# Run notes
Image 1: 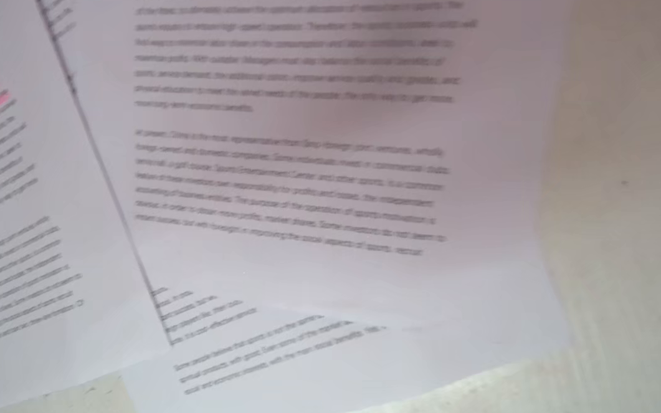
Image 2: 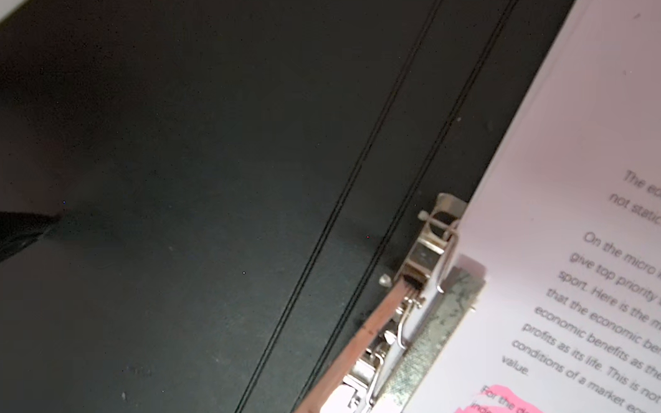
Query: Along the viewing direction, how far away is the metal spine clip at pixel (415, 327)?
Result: ~155 mm
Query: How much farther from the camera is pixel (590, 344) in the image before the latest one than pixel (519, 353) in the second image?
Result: 29 mm
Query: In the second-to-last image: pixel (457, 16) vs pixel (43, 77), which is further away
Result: pixel (43, 77)
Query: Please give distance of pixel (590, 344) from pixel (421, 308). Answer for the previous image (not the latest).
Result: ~66 mm
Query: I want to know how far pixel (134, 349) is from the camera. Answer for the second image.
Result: ~175 mm
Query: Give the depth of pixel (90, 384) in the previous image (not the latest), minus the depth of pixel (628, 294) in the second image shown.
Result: 72 mm
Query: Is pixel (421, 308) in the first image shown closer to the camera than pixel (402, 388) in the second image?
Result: no
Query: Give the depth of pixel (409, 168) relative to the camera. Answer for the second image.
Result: ~149 mm
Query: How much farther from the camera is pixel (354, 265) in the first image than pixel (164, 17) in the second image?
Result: 31 mm
